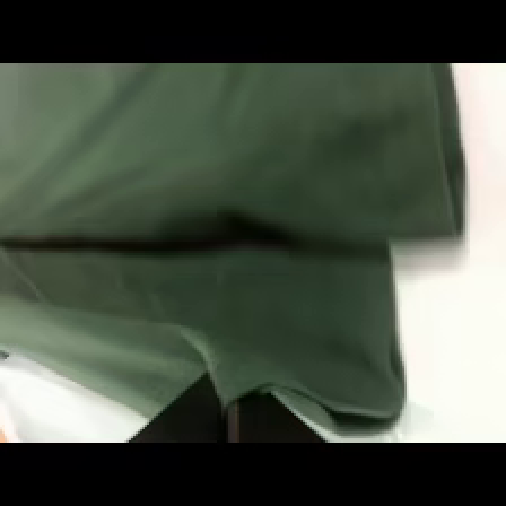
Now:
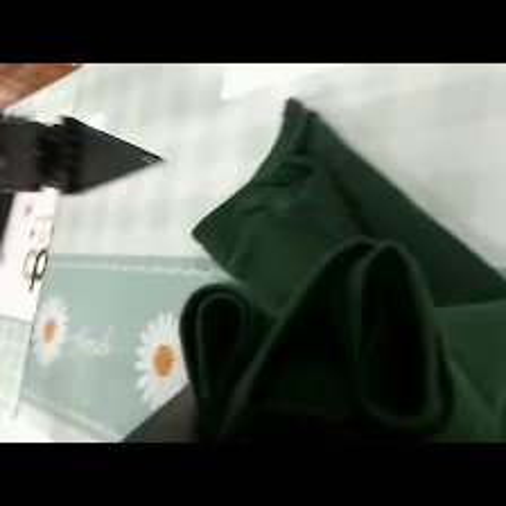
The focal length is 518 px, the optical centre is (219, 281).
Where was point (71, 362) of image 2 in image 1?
out of view
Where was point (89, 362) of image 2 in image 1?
out of view
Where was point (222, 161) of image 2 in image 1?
out of view
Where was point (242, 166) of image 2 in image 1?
out of view
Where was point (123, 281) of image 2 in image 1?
out of view
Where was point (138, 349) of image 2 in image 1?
out of view
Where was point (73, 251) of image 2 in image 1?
out of view
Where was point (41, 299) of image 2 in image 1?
out of view
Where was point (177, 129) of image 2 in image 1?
out of view
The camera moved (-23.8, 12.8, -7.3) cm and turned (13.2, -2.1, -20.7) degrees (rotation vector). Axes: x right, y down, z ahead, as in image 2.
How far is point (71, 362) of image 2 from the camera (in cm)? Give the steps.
In image 1: out of view, so can't triangulate
Estimated depth ≈ 79.3 cm
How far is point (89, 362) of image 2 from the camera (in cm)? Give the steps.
In image 1: out of view, so can't triangulate
Estimated depth ≈ 75.5 cm
